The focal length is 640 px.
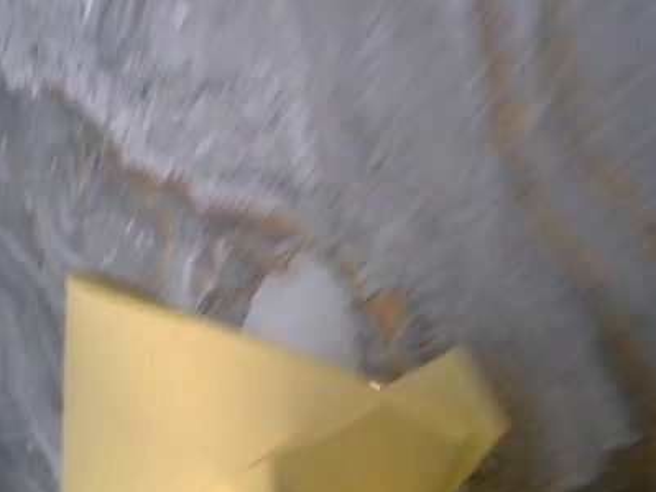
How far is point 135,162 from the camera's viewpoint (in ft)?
0.336

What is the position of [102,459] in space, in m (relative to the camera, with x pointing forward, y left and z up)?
(0.120, 0.044, -0.042)

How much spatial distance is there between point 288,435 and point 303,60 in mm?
51

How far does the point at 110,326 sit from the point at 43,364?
2.9cm

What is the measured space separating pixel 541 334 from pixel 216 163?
0.050 m

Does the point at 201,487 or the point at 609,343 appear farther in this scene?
the point at 201,487

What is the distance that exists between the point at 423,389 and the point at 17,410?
105 millimetres

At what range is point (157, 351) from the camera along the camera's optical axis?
0.105m

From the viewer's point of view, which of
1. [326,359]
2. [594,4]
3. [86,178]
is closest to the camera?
[594,4]

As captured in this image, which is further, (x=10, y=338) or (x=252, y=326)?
(x=10, y=338)

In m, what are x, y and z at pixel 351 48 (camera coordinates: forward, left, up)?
(0.077, -0.002, 0.023)

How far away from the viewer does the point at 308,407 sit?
0.088 meters

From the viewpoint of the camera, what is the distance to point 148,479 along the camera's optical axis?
0.112m

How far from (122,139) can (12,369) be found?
6.8 cm

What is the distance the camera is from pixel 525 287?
6.9 cm

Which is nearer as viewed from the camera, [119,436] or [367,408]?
[367,408]

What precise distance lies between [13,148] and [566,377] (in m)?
0.108

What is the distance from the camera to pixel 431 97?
2.85 inches

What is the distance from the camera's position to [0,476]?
0.491 feet

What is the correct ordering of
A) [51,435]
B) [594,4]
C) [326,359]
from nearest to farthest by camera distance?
1. [594,4]
2. [326,359]
3. [51,435]

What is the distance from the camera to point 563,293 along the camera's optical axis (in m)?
0.067

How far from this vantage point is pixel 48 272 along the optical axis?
123mm

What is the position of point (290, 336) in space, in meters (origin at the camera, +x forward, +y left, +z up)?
(0.089, 0.005, -0.013)
